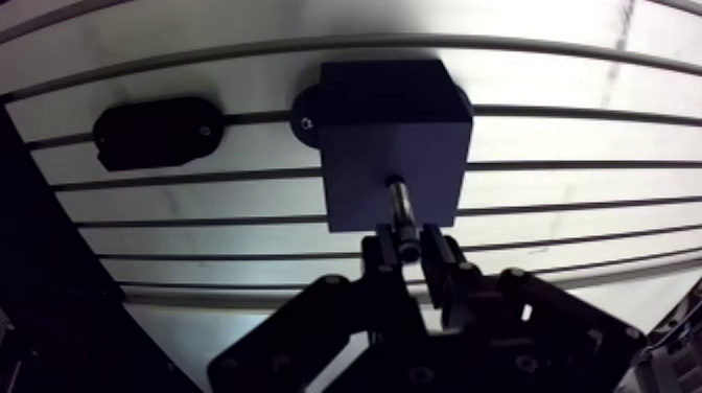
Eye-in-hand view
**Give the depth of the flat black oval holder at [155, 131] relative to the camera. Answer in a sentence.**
The camera is 24.7 cm from the flat black oval holder at [155, 131].

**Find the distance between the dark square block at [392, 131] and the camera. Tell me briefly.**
18.5 cm.

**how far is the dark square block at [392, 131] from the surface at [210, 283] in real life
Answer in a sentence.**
It comes to 29.9 cm.

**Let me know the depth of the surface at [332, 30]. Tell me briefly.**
Estimated at 21.7 cm.

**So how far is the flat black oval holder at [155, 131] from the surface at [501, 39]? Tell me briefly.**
Roughly 23.4 cm in a straight line.

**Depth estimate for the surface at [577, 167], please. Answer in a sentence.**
The depth is 28.8 cm.

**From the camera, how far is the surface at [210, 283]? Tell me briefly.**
Somewhere near 40.7 cm.

